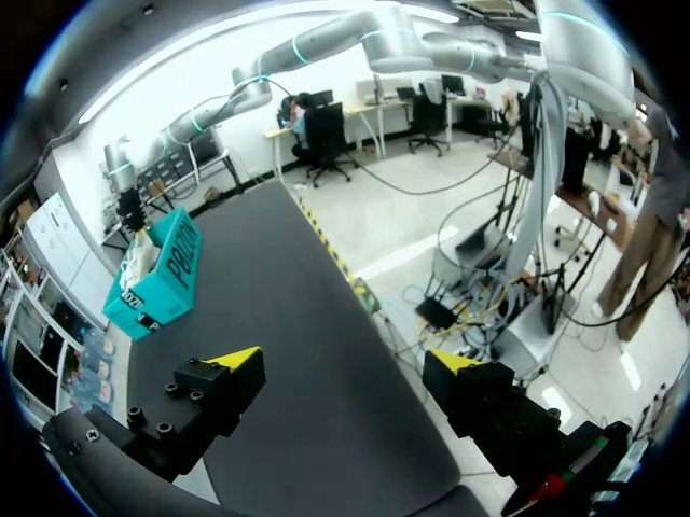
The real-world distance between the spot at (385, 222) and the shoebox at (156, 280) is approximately 1.72 metres.
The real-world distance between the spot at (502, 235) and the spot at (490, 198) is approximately 1.19 metres.
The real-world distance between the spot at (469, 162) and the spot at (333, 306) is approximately 3.10 metres.
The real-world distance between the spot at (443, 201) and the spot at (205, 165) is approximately 2.66 metres.
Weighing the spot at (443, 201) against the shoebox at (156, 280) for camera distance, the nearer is the shoebox at (156, 280).
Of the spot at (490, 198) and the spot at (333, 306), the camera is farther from the spot at (490, 198).
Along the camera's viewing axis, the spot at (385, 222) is 1.88 metres out.
